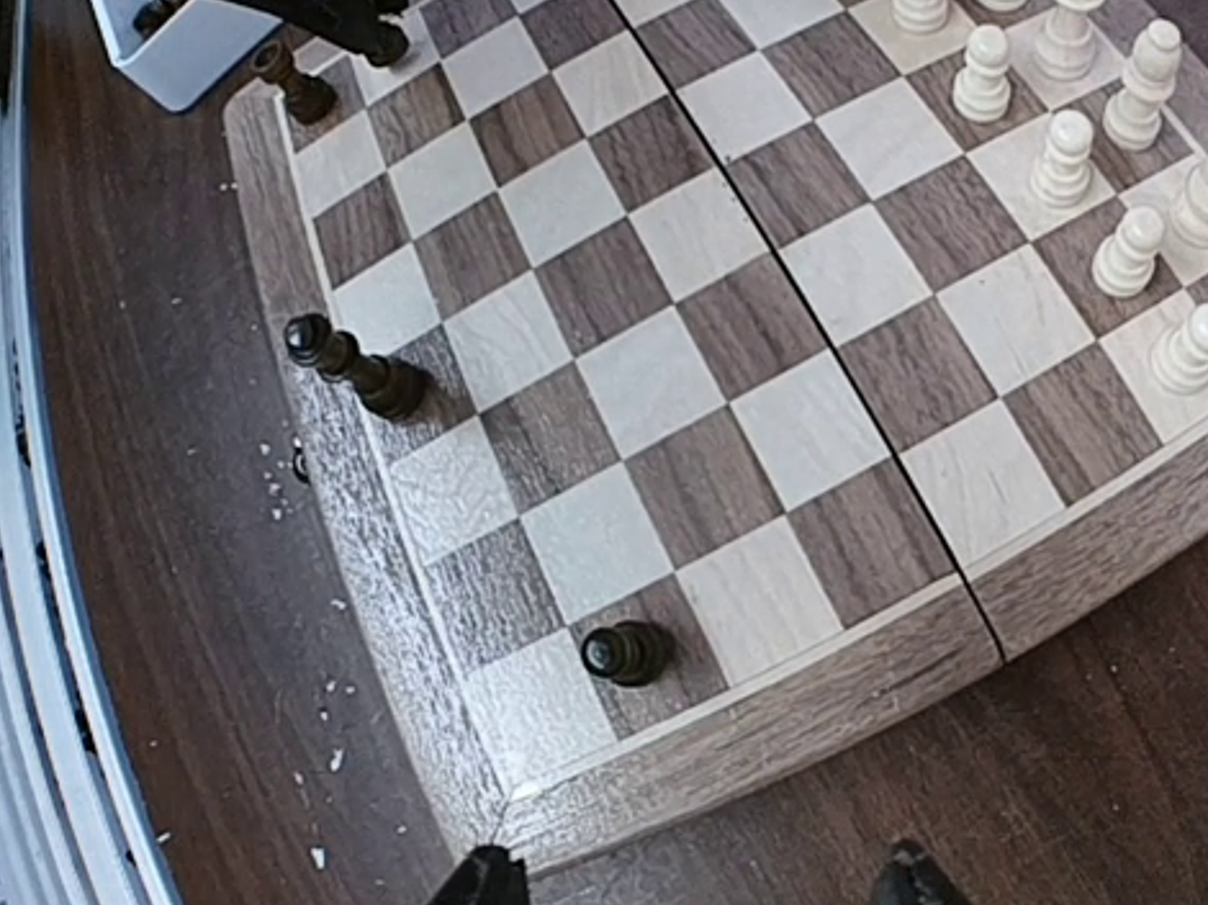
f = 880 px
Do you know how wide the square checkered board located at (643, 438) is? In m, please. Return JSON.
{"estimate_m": 0.118}
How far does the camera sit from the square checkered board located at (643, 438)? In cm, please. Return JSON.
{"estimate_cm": 21.4}
